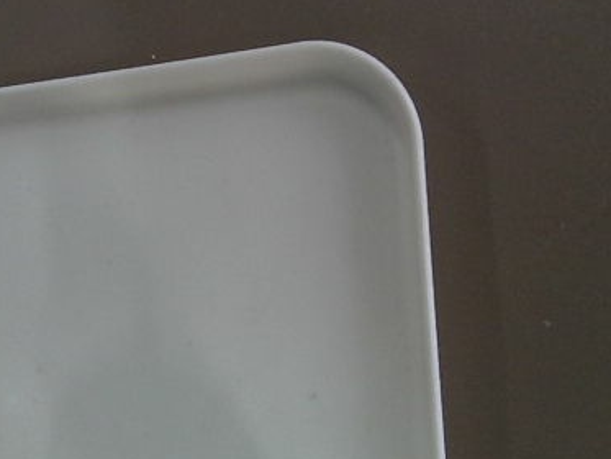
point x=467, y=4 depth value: 22.9 cm
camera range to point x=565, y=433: 22.1 cm
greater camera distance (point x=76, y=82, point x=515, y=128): Point x=76, y=82
